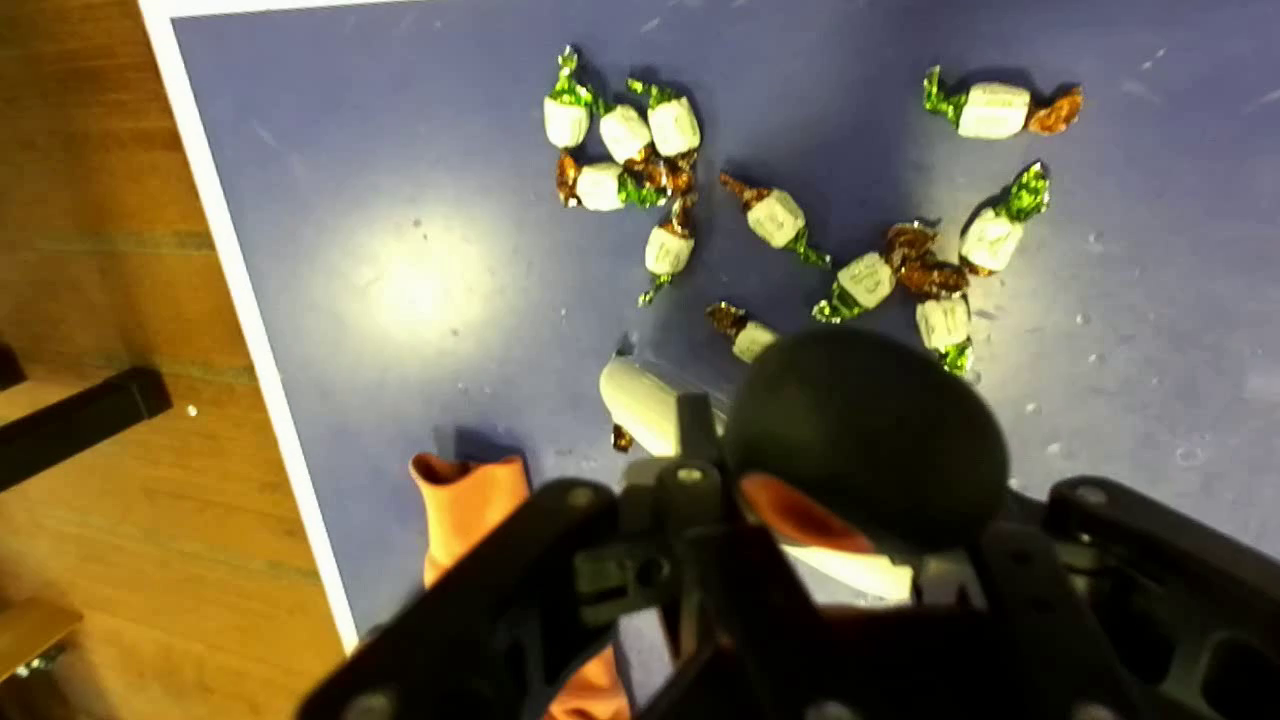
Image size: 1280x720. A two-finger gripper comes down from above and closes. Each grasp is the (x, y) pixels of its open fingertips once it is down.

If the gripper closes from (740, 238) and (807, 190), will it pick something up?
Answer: Yes

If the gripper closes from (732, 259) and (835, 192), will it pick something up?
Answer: Yes

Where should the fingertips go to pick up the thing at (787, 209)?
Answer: [[717, 260], [816, 146]]

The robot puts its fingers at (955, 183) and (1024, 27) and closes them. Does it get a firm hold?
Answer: Yes

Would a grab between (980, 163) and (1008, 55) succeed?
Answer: Yes

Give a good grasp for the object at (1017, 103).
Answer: [[963, 160], [1002, 53]]

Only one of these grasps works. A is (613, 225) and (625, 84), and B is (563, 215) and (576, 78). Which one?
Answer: A

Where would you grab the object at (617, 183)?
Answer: [[614, 225], [624, 84]]

